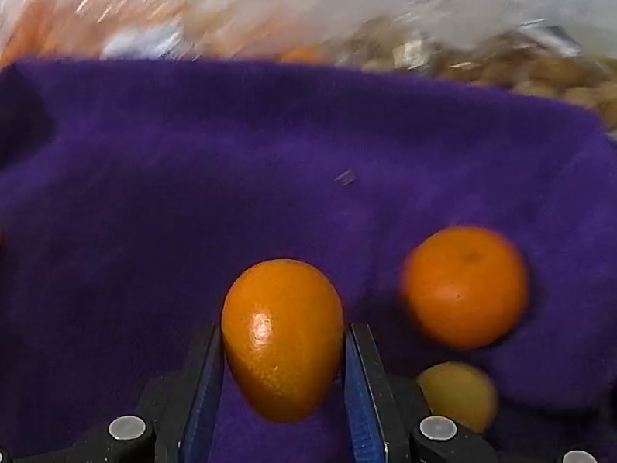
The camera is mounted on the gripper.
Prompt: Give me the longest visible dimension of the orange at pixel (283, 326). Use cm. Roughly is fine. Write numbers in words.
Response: Four centimetres

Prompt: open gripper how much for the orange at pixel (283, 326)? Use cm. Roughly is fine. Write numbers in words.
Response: Three centimetres

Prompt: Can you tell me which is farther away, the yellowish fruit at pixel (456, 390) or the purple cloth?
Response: The purple cloth

